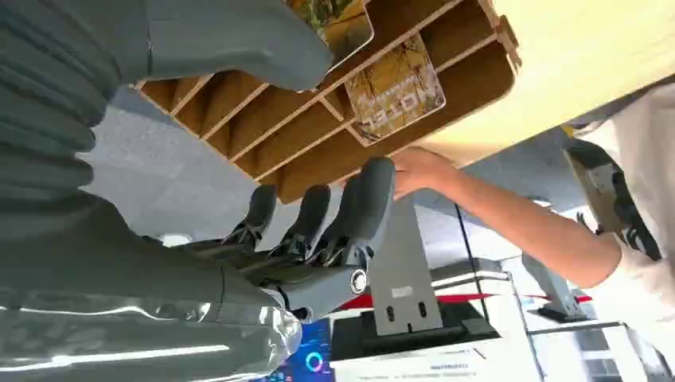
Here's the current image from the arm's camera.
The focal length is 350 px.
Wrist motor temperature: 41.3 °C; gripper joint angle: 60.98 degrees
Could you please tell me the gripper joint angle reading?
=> 60.98 degrees
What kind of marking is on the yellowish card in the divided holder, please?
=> Pale printed lettering
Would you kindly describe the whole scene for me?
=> The view is tilted, with a dark grey robotic hand filling the left side and a brown compartmented holder containing printed cards near the top. A person in a light-coloured top reaches in from the right, next to a pale wooden surface. Behind them is an indoor space with a grey floor, office-like equipment and a bright blue graphic at the bottom.
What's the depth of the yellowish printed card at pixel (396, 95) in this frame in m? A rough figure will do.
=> Roughly 0.18 meters
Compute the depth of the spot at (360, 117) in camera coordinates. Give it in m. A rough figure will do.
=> Roughly 0.20 meters
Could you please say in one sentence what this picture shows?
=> A dark grey robotic hand is close to the camera beside a brown divided holder with printed cards in it, while a person's arm reaches in from the right.
